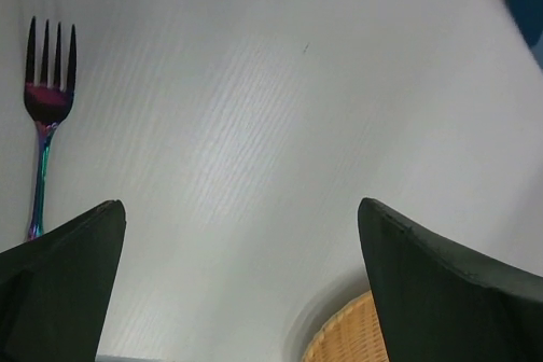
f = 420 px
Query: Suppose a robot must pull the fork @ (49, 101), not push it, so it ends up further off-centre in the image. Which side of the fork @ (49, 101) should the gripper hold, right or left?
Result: left
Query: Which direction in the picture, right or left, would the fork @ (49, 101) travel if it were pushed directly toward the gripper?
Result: right
